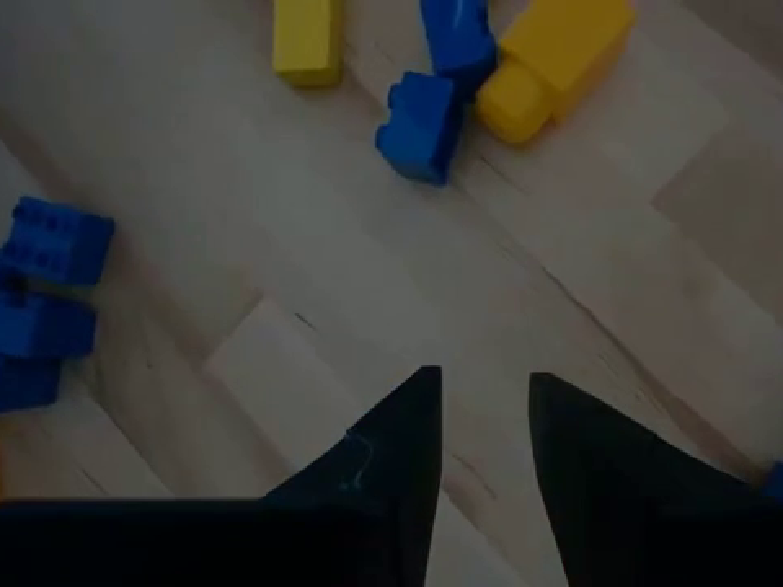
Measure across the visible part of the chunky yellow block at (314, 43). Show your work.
True size ≈ 2.7 cm
Opposite edges: (274, 43), (341, 43)
Size in pixels = 341 − 274 = 67 px
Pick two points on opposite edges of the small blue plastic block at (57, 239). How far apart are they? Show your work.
True size ≈ 3.3 cm
Opposite edges: (46, 279), (67, 205)
Size in pixels = √((67 − 46)² + (279 − 205)²) = 77 px
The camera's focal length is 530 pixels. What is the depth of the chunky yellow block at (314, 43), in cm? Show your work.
Depth = focal length × true size ÷ size in pixels = 530 × 2.7 ÷ 67 = 21.4 cm
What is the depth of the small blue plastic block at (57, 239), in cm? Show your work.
Depth = focal length × true size ÷ size in pixels = 530 × 3.3 ÷ 77 = 22.7 cm
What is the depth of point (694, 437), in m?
0.20
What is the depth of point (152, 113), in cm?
24.2
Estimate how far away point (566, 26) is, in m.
0.18
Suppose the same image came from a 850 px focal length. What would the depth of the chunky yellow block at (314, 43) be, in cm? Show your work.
Depth = focal length × true size ÷ size in pixels = 850 × 2.7 ÷ 67 = 34.3 cm
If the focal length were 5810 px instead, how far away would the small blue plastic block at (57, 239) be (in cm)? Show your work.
Depth = focal length × true size ÷ size in pixels = 5810 × 3.3 ÷ 77 = 249.0 cm
